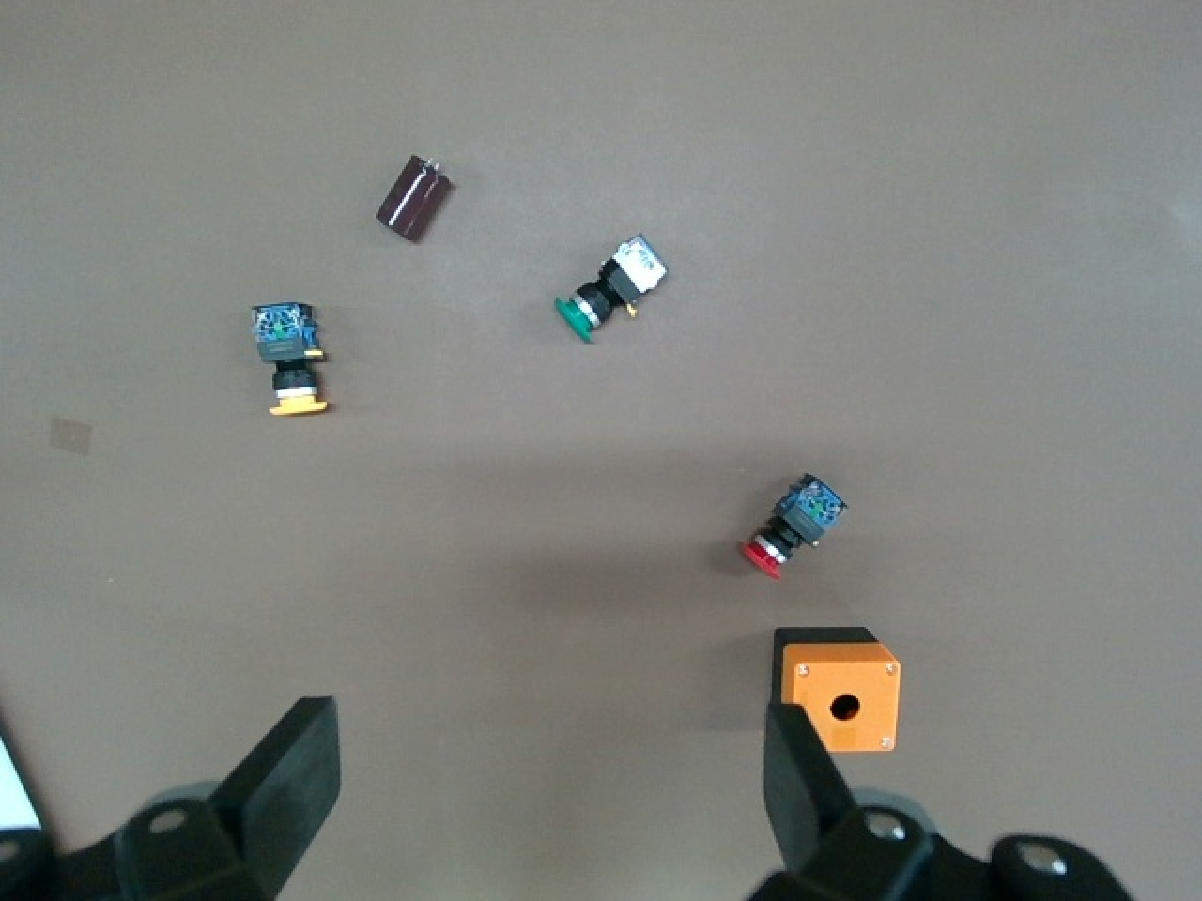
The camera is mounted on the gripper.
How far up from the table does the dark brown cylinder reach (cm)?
2.5 centimeters
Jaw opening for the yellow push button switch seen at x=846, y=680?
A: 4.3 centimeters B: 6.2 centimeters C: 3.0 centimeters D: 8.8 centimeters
D
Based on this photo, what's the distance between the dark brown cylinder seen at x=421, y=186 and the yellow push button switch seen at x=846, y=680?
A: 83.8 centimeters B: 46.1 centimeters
B
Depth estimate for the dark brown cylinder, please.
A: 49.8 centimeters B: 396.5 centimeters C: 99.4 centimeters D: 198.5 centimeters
A
